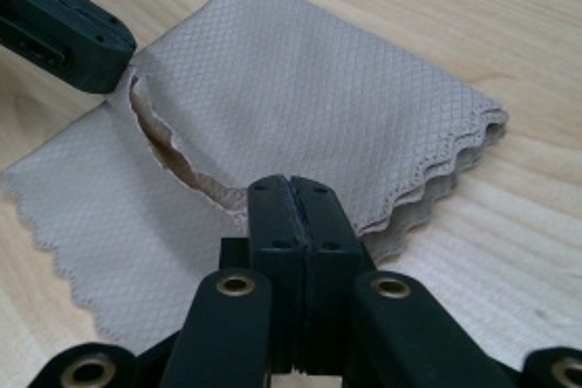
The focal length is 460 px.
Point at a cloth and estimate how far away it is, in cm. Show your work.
Location: (268, 90)
Edge pixels: (92, 308), (388, 45)
Apparent size = sqrt((388 - 92)^2 + (308 - 45)^2) = 396 px
Real size ≈ 13.3 cm
Distance from the camera = focal length * real size / apparent size = 460 * 13.3 / 396 = 15.4 cm
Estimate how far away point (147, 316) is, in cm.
12.6
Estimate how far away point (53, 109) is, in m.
0.194
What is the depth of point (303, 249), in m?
0.077
